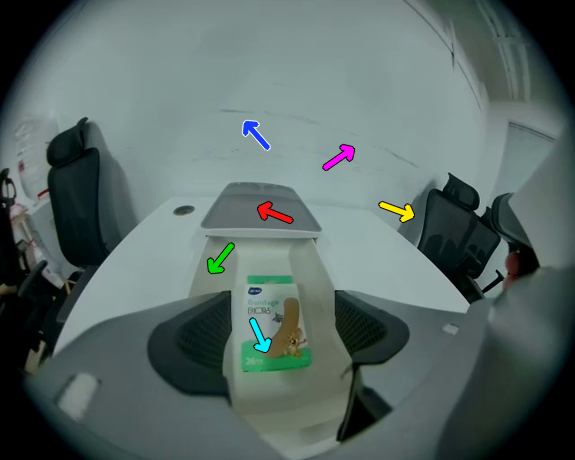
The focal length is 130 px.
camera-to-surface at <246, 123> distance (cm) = 37
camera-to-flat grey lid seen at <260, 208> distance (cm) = 25
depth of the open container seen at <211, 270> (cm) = 18
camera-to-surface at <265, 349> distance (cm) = 11
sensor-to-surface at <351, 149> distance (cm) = 47
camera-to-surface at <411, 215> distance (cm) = 76
